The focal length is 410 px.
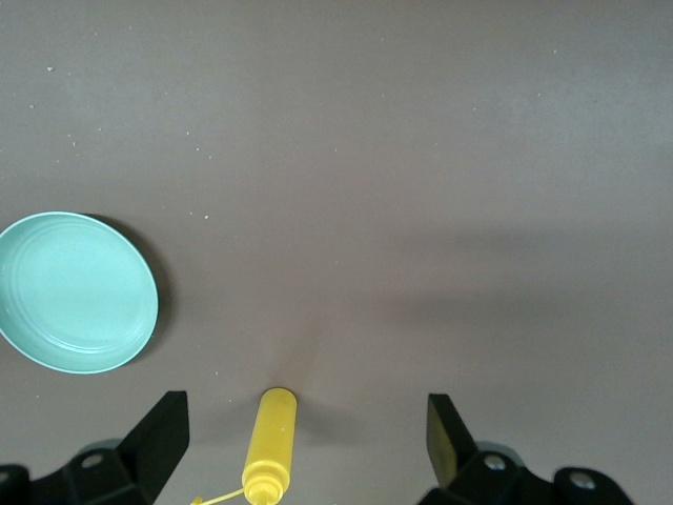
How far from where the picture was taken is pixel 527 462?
22.29 inches

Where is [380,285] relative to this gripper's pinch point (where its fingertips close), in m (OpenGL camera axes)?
(0.061, 0.022, -0.333)

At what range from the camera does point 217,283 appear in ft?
1.626

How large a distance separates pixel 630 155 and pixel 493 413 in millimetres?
363

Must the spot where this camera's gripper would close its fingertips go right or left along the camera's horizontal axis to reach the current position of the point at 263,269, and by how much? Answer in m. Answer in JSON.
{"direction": "left", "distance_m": 0.081}

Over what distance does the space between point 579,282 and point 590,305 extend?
36 millimetres

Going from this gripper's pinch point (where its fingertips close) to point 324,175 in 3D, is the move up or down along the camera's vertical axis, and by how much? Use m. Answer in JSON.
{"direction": "up", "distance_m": 0.150}

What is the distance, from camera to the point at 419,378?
1.734ft

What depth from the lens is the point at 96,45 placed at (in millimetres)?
429

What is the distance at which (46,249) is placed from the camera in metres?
0.476

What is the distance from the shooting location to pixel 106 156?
45.7cm

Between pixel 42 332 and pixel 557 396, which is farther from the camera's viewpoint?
pixel 557 396

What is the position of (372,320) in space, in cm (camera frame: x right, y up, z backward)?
(4.2, -8.2, -50.8)

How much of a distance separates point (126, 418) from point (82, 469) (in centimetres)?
52.0

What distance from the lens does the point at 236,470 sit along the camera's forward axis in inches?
22.15

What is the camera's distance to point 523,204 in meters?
0.478

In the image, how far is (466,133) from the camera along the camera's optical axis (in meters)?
0.457

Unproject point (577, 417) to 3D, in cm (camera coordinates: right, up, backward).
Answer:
(32.5, -22.2, -54.9)

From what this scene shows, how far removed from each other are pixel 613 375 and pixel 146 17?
707 mm

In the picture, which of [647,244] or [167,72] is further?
[647,244]

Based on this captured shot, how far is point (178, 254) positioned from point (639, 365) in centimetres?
61.0

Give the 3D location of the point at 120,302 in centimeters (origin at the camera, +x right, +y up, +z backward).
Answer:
(-26.7, -5.9, -49.4)

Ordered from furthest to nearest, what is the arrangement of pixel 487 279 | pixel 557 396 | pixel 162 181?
pixel 557 396
pixel 487 279
pixel 162 181

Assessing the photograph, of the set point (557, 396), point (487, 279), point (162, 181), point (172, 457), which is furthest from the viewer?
point (557, 396)

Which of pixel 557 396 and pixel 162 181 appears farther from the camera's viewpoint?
pixel 557 396

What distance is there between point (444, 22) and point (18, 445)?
2.474 ft

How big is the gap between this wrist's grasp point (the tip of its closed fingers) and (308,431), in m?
0.426
